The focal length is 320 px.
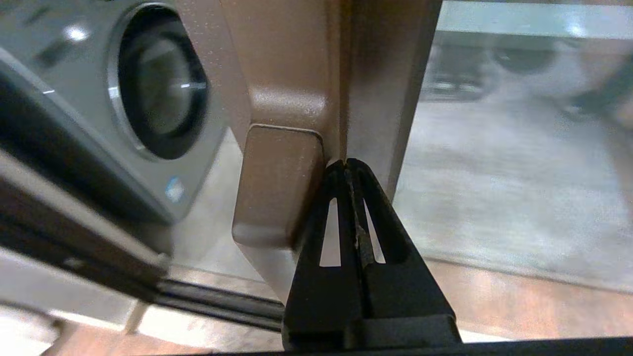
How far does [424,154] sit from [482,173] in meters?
0.241

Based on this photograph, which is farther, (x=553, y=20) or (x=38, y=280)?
(x=553, y=20)

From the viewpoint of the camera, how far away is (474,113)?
1.440m

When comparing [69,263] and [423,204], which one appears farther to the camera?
[423,204]

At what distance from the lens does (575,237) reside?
113.0 centimetres

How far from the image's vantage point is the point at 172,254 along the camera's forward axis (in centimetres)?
121.2

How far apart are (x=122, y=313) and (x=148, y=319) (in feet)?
0.319

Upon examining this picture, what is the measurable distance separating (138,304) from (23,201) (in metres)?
0.523

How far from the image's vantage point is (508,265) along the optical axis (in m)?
1.102

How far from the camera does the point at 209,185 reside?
136.0 centimetres

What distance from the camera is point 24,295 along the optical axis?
30.05 inches

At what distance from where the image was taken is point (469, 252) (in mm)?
1144

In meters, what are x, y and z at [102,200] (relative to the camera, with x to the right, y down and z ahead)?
(-0.685, 0.068, 1.004)

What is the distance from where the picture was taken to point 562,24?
1.635 m

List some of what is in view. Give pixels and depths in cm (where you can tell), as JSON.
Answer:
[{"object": "floor track", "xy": [218, 301], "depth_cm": 110.3}, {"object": "stile", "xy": [385, 74]}, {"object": "blocky handle", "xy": [279, 183]}]

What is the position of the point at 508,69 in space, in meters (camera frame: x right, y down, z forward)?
(0.950, -0.547, 1.574)

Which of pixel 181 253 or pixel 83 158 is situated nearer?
pixel 83 158

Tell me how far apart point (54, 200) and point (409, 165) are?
117.4 cm
